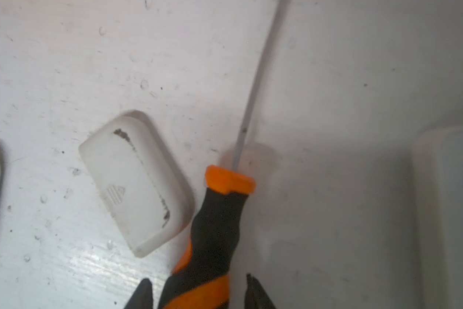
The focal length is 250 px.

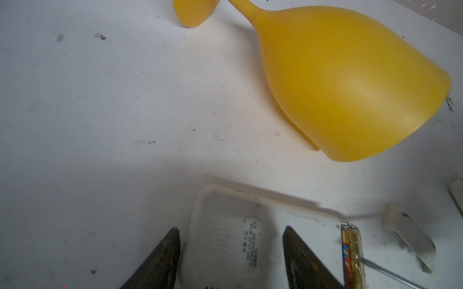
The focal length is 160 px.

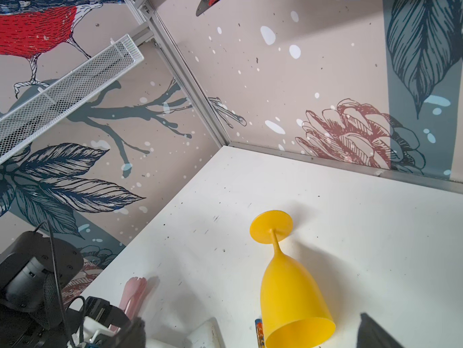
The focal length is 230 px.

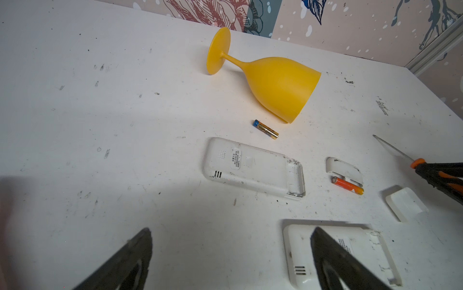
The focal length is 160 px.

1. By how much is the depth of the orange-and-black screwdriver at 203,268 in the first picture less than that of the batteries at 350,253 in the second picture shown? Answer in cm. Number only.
2.8
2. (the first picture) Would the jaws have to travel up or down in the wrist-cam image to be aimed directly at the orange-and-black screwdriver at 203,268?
up
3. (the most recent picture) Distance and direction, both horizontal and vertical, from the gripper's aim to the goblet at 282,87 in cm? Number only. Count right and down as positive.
(+7.8, -4.8)
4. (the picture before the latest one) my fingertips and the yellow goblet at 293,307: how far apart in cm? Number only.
17.1
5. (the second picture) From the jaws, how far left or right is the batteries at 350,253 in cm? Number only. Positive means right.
+8.7
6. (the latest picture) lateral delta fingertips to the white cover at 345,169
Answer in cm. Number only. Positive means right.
+17.7
